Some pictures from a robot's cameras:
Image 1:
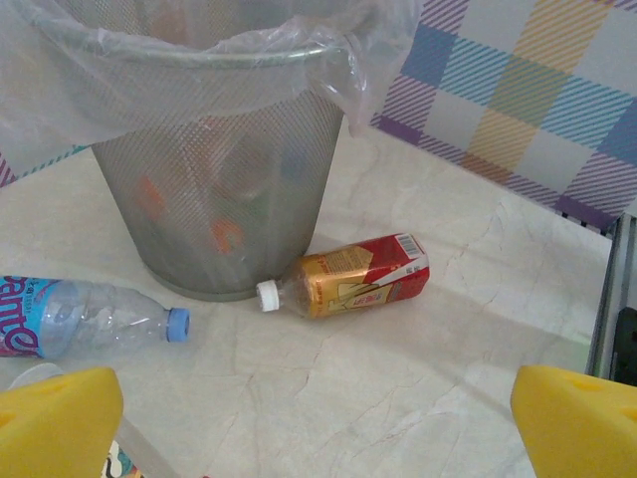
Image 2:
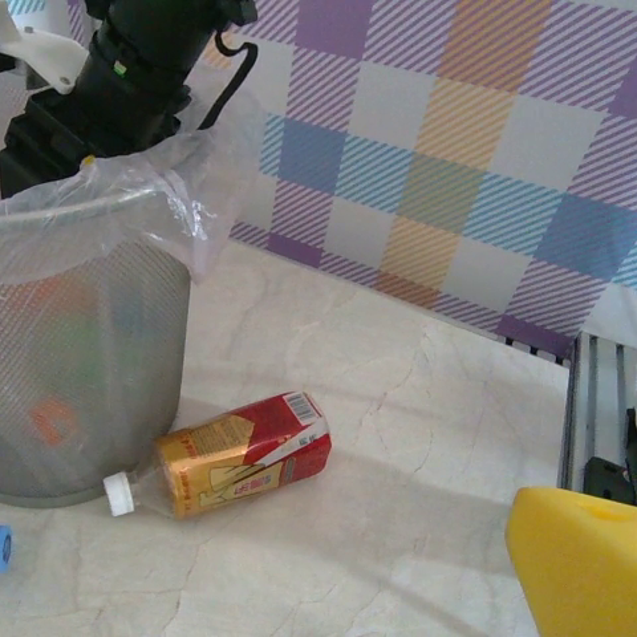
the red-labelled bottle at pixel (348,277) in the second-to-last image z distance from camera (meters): 0.392
